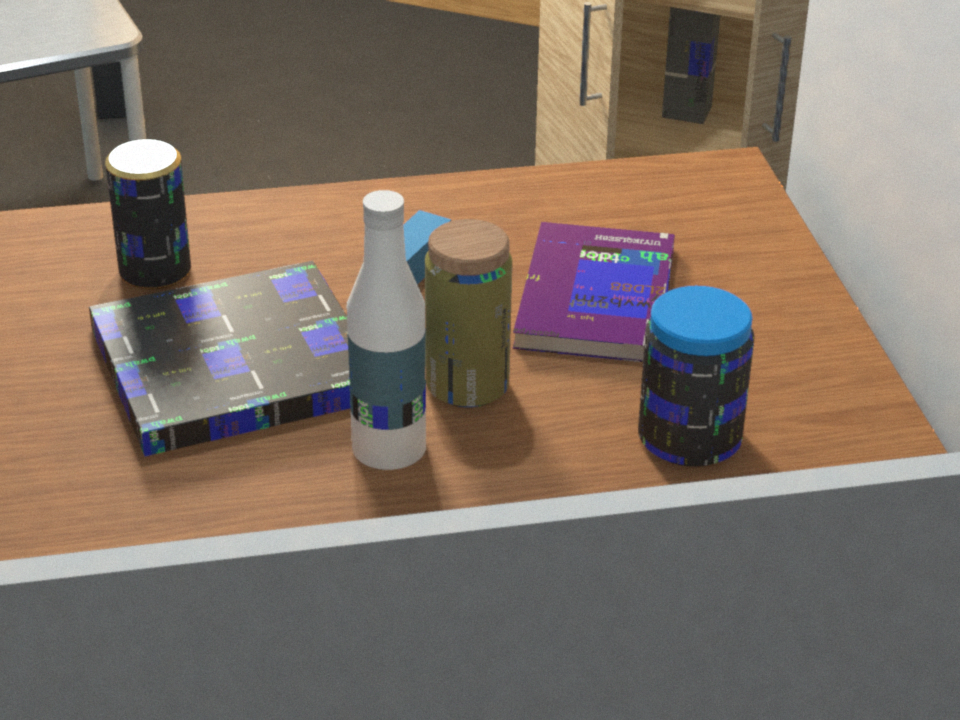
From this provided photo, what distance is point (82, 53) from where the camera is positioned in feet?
9.757

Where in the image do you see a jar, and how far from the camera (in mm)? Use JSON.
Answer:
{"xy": [468, 312], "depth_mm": 1490}

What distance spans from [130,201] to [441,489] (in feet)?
1.318

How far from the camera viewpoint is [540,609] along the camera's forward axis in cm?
111.7

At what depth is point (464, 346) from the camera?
1510 mm

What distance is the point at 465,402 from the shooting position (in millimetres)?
1543

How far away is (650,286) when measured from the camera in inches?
65.82

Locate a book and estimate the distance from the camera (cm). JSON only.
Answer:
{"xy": [592, 290], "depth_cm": 166.6}

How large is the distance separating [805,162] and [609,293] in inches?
13.84

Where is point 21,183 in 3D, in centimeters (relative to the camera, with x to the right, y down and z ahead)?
(-86.9, -33.5, 353.7)

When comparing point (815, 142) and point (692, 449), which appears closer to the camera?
point (692, 449)

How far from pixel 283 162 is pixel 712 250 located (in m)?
1.971

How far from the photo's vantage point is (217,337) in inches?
62.52

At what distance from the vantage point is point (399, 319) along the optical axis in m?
1.406

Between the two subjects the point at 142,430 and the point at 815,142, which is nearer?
the point at 142,430

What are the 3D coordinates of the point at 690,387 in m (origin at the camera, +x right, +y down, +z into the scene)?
(0.163, 0.021, 1.441)

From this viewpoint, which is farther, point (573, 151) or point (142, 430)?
point (573, 151)

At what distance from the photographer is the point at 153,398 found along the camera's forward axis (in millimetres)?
1518

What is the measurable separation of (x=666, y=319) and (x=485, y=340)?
0.156m
